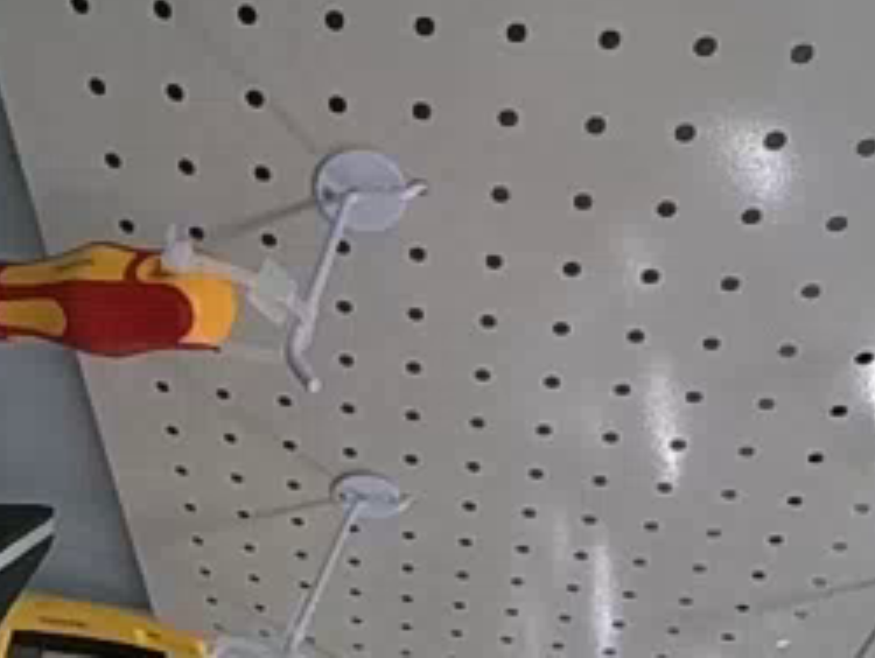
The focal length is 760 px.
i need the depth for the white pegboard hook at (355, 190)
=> 272 millimeters
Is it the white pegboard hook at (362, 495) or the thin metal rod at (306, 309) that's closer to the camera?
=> the thin metal rod
